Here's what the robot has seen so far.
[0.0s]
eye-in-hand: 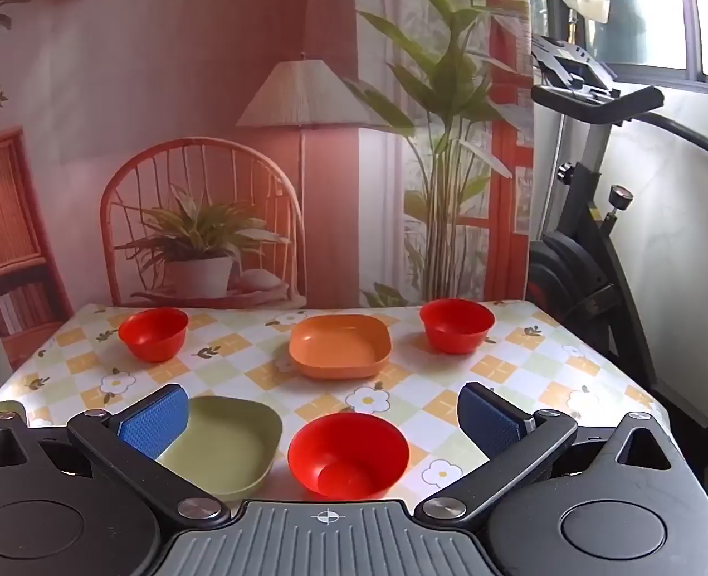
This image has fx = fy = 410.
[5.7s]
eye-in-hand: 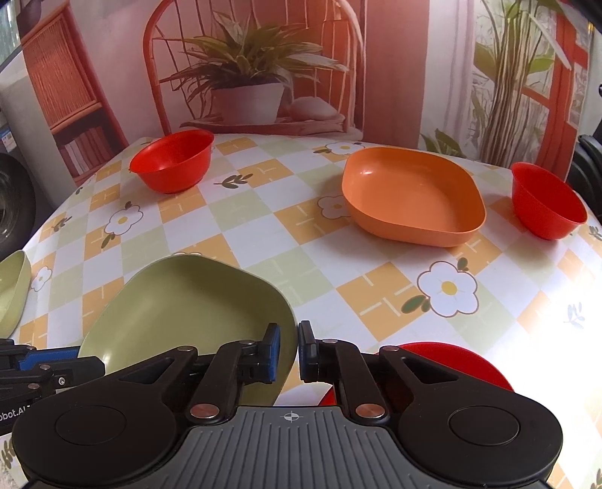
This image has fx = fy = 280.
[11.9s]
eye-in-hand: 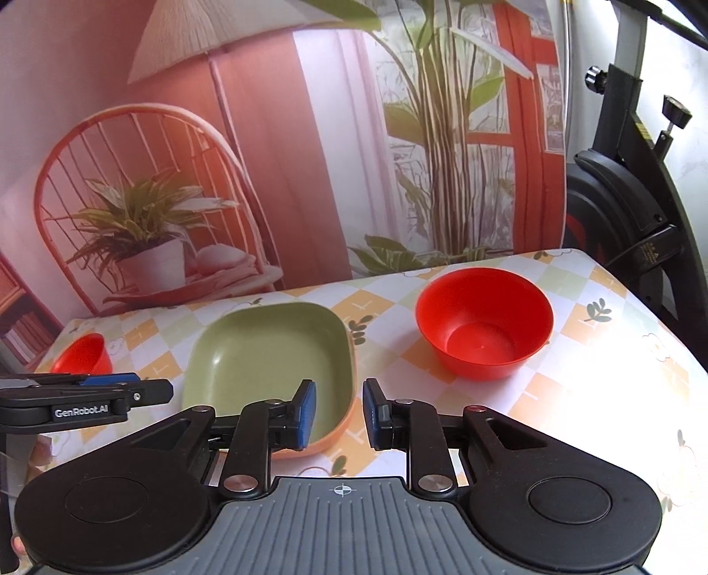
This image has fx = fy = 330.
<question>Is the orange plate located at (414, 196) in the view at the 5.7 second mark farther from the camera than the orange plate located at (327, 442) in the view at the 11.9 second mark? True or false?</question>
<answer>True.</answer>
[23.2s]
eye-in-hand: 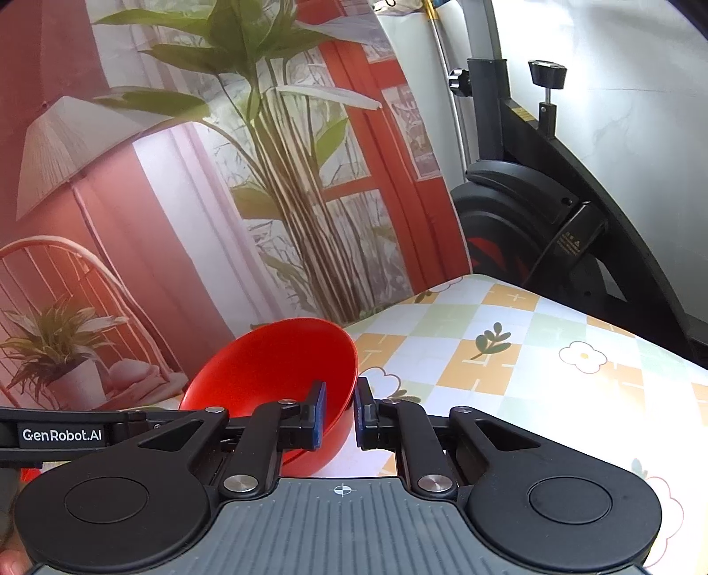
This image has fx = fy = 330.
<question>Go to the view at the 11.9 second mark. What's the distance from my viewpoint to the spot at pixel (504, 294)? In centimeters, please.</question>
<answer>28 centimeters.</answer>
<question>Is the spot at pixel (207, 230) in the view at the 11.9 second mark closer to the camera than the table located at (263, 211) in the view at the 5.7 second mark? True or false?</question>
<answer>False.</answer>
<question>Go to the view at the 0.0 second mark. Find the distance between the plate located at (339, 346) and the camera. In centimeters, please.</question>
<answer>64 centimeters.</answer>
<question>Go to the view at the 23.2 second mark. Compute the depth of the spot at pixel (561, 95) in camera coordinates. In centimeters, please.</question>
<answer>48 centimeters.</answer>
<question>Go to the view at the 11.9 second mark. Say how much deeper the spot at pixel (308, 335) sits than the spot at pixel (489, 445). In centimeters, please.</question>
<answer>24 centimeters.</answer>
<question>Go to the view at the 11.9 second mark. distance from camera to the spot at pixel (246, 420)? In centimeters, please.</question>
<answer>8 centimeters.</answer>
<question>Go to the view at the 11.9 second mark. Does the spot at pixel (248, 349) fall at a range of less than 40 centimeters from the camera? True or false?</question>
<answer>True.</answer>
